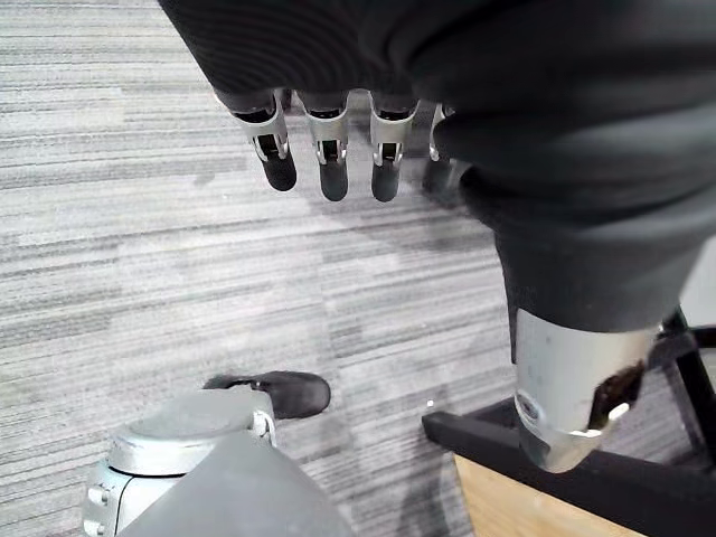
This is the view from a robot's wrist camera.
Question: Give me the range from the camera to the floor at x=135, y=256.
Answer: Roughly 58.5 centimeters.

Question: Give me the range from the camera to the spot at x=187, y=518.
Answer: Roughly 14.1 centimeters.

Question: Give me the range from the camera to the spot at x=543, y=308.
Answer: Roughly 6.8 centimeters.

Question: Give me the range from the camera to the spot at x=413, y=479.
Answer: Roughly 61.0 centimeters.

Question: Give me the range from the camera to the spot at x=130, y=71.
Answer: Roughly 64.6 centimeters.

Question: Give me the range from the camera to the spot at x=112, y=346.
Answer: Roughly 54.9 centimeters.

